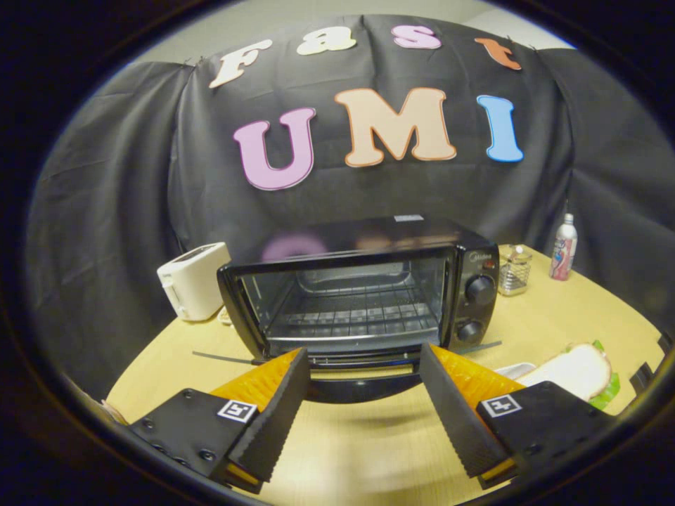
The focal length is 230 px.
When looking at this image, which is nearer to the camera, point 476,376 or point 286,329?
point 476,376

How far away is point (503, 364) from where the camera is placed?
238 millimetres

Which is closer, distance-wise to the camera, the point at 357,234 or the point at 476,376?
the point at 476,376

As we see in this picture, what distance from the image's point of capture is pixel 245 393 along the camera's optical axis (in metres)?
0.083

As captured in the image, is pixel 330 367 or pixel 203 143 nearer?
pixel 330 367

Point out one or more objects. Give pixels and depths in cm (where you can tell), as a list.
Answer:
- wire rack (353,313)
- black toaster oven (363,280): 47.9 cm
- white bottle (564,247): 37.2 cm
- white plate (516,368)
- small glass jar (515,269)
- white pop-up toaster (193,280): 45.1 cm

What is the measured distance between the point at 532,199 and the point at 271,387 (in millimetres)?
976

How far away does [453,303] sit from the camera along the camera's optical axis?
0.246 metres

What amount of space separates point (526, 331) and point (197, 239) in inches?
40.95

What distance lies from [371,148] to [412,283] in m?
0.477

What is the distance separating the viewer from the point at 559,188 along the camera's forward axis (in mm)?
586

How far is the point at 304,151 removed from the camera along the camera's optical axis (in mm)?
655

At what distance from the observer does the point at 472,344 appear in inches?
9.92

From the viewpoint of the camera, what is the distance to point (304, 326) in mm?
357

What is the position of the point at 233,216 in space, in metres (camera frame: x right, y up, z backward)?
(-0.374, 0.148, -0.754)

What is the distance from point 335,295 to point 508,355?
1.117 ft

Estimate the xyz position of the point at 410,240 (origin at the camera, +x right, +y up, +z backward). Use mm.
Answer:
(86, 17, -263)

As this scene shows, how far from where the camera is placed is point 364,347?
30.2 cm
